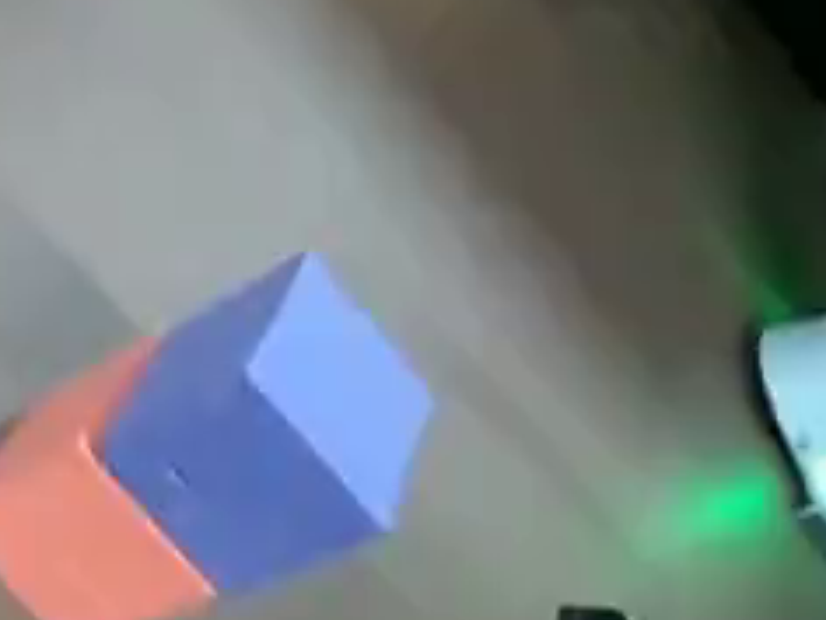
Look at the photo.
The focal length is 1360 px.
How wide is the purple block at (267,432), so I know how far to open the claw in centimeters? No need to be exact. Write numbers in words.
eight centimetres
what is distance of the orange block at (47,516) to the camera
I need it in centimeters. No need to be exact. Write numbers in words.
thirty-nine centimetres
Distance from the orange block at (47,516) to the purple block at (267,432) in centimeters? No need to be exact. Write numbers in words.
eight centimetres
